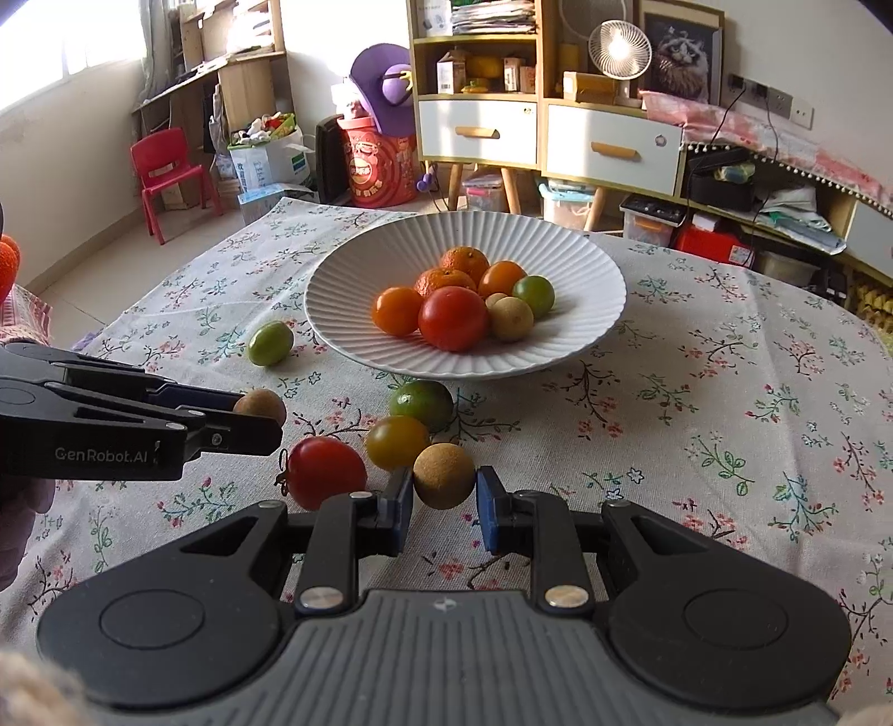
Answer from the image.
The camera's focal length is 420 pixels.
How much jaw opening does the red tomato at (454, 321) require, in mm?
38
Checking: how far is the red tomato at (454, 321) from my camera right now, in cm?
22.0
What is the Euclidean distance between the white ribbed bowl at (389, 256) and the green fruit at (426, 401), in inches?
6.0
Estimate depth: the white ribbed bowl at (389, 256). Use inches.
12.2
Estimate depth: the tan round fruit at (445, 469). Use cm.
14.0
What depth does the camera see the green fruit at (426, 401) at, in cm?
20.7
